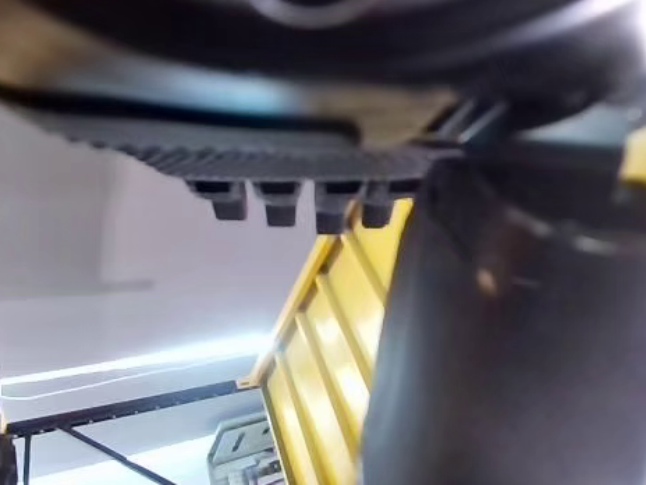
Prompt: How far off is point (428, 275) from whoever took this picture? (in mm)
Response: About 56 millimetres

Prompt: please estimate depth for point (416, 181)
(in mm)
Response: About 97 millimetres

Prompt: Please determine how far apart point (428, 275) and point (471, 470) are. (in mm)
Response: About 24 millimetres

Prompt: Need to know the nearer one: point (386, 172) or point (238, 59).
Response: Point (238, 59)

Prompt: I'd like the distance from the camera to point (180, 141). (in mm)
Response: About 60 millimetres

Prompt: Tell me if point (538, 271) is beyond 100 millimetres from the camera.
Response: No

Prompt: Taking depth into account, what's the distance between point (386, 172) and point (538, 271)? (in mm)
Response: About 30 millimetres

